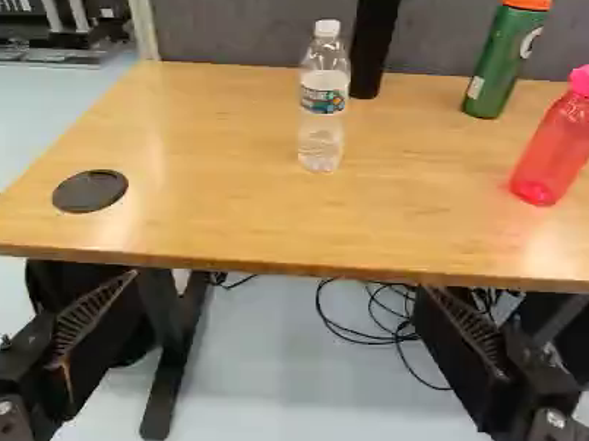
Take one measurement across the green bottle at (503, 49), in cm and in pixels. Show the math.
True span ≈ 6.7 cm
Edge pixels: (487, 41), (524, 59)
Apparent span = √((524 - 487)² + (59 - 41)²) = 41 px
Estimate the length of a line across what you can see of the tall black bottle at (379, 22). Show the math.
True span ≈ 6.8 cm
Edge pixels: (355, 19), (393, 25)
Apparent span = √((393 - 355)² + (25 - 19)²) = 38 px
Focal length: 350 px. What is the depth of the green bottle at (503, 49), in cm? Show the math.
Distance from the camera = focal length · true span / apparent span = 350 · 6.7 / 41 = 57.2 cm
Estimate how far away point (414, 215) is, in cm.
45.3
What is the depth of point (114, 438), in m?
0.82
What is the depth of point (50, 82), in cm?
237.2
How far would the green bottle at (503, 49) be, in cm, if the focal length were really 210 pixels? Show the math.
Distance from the camera = focal length · true span / apparent span = 210 · 6.7 / 41 = 34.3 cm
